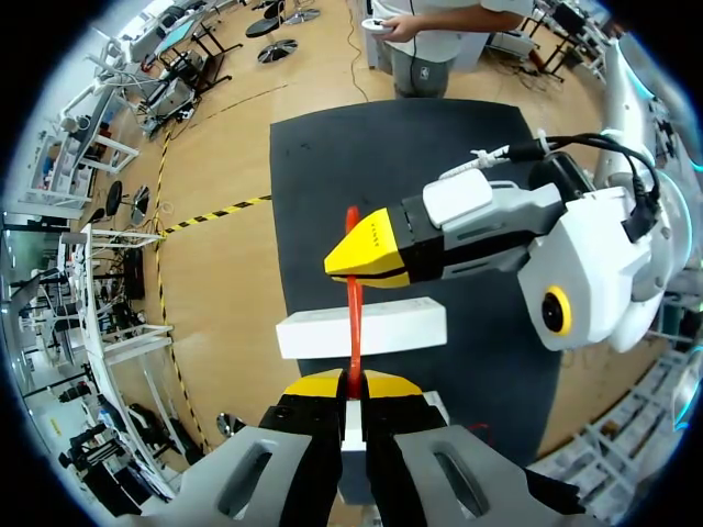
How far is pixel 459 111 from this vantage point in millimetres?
433

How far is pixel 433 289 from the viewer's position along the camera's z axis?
1.484 feet

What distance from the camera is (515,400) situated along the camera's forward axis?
1.443 feet

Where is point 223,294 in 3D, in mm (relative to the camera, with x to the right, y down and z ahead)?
(-860, 150, 1320)

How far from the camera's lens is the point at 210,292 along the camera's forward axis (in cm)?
133.0

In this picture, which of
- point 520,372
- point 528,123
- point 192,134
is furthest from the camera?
point 192,134

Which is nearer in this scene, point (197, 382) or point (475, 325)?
point (475, 325)

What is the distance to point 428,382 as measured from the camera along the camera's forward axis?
1.509 ft

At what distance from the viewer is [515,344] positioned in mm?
439

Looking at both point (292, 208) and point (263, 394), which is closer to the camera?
point (292, 208)

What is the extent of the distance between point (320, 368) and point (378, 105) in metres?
0.621

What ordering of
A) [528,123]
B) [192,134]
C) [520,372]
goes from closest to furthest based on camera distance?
[520,372], [528,123], [192,134]

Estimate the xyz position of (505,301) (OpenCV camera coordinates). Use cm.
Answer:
(33.2, 6.7, 44.1)

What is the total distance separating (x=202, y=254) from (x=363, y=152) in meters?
1.377

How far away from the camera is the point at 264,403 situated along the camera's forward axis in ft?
4.381

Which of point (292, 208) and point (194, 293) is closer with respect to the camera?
point (292, 208)

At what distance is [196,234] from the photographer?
1.326m

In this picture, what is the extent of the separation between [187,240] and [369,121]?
1531mm

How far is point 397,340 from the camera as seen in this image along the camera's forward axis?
0.352 meters

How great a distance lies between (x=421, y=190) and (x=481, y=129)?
0.821ft

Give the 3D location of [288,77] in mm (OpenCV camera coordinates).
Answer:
(-515, -1457, 1232)

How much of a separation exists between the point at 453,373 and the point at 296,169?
57.4 centimetres

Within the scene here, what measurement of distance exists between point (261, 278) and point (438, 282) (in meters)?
1.110
